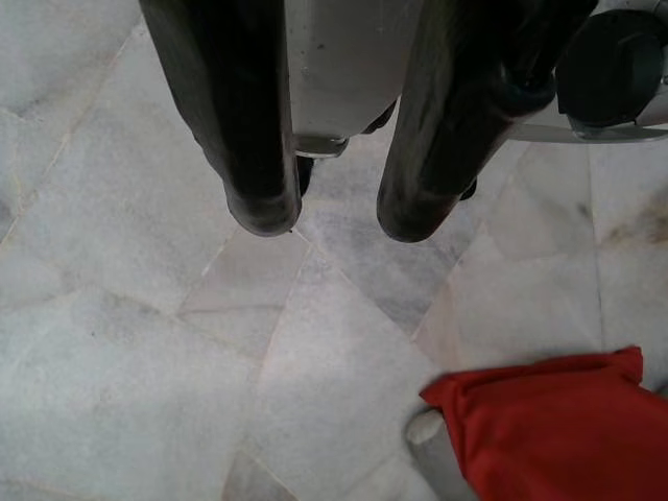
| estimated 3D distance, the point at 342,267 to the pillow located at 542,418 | 13.2 inches |
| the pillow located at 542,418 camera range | 21.4 inches |
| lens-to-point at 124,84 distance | 21.7 inches |
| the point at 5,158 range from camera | 21.1 inches |
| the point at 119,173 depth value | 21.8 inches |
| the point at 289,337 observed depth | 23.9 inches |
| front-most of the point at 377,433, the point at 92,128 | the point at 92,128 |
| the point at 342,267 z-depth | 24.3 inches |
